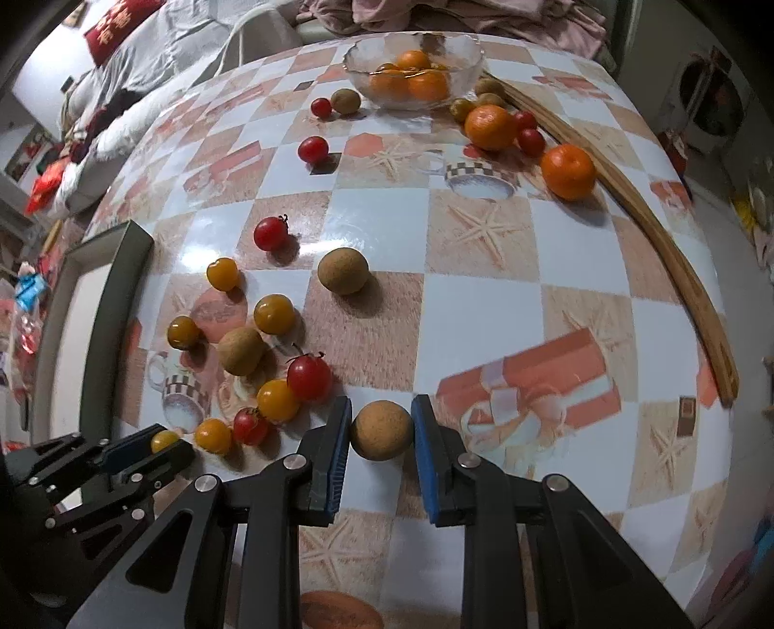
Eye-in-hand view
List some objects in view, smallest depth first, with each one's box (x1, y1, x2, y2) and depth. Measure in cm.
- red cherry tomato: [287, 353, 333, 402]; 13.4 cm
- yellow cherry tomato: [257, 379, 300, 423]; 13.4 cm
- red cherry tomato: [233, 407, 269, 446]; 13.5 cm
- yellow cherry tomato: [253, 294, 296, 335]; 14.8 cm
- red cherry tomato: [517, 128, 546, 157]; 16.2 cm
- red cherry tomato: [513, 111, 538, 130]; 16.2 cm
- red cherry tomato: [253, 215, 288, 251]; 16.6 cm
- red cherry tomato: [298, 136, 329, 165]; 18.5 cm
- red cherry tomato: [310, 98, 332, 119]; 20.9 cm

